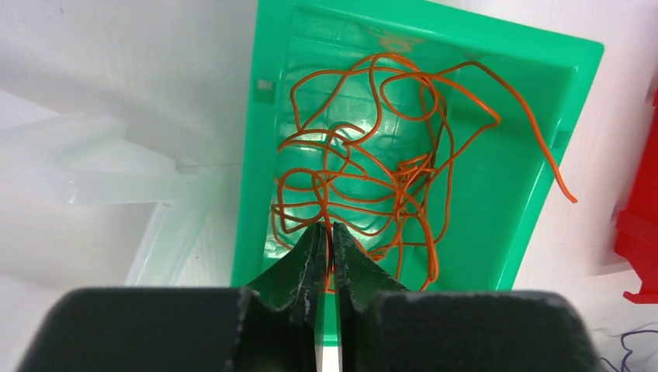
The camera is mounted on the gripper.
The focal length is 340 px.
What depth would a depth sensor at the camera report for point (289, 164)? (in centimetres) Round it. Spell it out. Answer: Nineteen centimetres.
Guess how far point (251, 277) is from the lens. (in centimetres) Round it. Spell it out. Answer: Thirteen centimetres.
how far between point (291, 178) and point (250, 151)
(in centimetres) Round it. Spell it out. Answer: Eight centimetres.
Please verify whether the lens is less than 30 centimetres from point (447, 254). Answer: Yep.
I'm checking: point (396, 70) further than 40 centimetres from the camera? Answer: Nope.
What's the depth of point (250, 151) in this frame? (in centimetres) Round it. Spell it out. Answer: Eleven centimetres.
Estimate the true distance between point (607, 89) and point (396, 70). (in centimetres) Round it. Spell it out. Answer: Sixteen centimetres.
